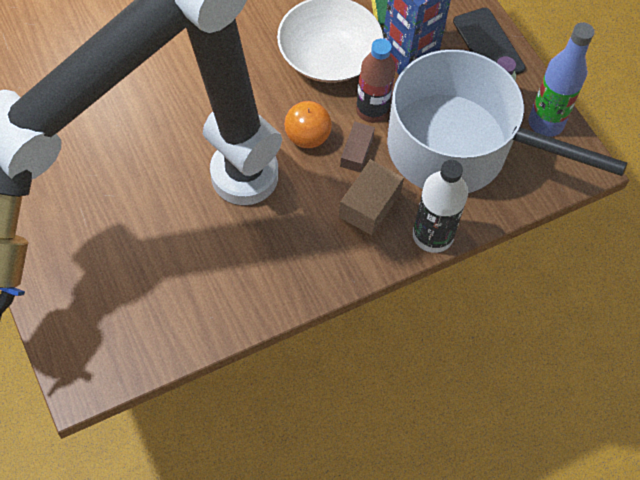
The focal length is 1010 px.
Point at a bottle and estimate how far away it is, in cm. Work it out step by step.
Location: (440, 208)
Edges: (420, 200), (462, 211)
Span in the image = √((462 − 420)² + (211 − 200)²) = 43 px
Physical span ≈ 6.1 cm
Depth = focal length × physical span ÷ span in the image = 1010 × 6.1 ÷ 43 = 143.3 cm
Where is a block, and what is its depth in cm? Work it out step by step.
Location: (357, 147)
Edges: (349, 169), (365, 124)
Span in the image = √((365 − 349)² + (169 − 124)²) = 48 px
Physical span ≈ 7.9 cm
Depth = focal length × physical span ÷ span in the image = 1010 × 7.9 ÷ 48 = 166.2 cm
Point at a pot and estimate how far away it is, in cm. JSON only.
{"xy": [466, 120], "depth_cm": 166.4}
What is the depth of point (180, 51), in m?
1.714
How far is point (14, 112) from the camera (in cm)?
124.2
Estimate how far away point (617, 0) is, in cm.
275.4
